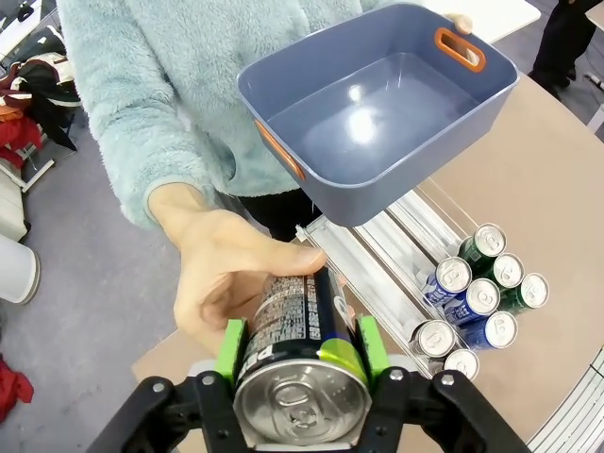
A string stretched from the can at (293, 331) to the surface at (394, 187) would measure twenty-three centimetres.
Looking through the camera, the surface at (394, 187) is about thirty-one centimetres away.
Between the surface at (359, 214) and the surface at (328, 427), the more distant from the lens is the surface at (359, 214).
Of the can at (293, 331) and the surface at (70, 257), the one in front from the camera's view is the can at (293, 331).
